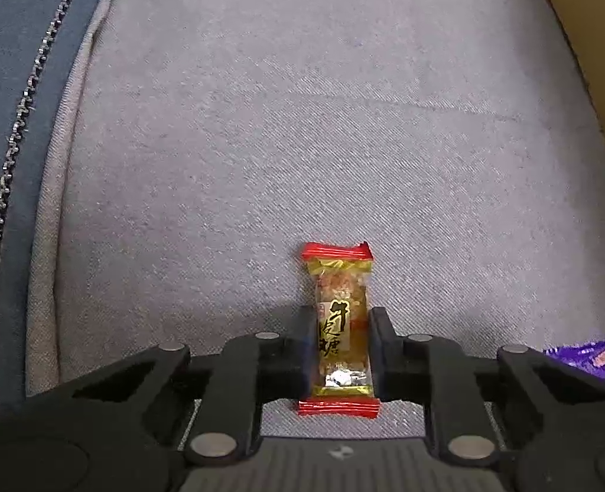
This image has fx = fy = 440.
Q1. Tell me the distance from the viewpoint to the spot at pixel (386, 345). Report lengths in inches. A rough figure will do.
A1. 4 inches

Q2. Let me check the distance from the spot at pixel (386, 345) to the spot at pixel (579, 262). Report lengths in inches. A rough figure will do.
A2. 6 inches

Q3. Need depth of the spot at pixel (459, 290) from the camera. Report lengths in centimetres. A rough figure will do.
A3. 19 centimetres

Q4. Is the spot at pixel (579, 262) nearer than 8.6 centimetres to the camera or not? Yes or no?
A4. no

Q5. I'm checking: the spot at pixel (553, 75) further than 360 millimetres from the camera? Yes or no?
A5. no

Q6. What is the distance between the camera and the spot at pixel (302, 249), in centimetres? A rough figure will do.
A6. 19 centimetres

